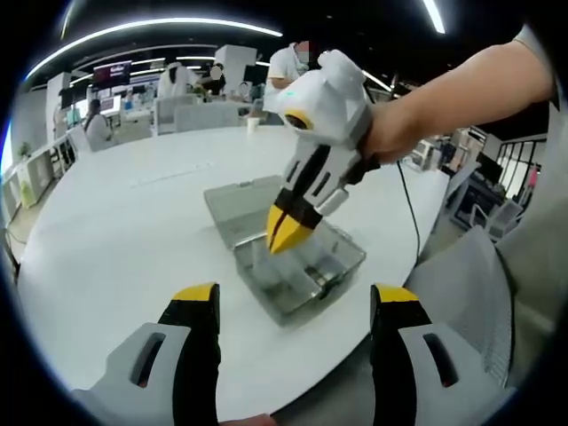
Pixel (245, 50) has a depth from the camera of 345 cm.
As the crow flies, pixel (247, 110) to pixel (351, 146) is 289 cm.
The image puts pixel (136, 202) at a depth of 34 cm.
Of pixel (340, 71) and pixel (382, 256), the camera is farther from pixel (382, 256).
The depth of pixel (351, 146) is 15 cm.
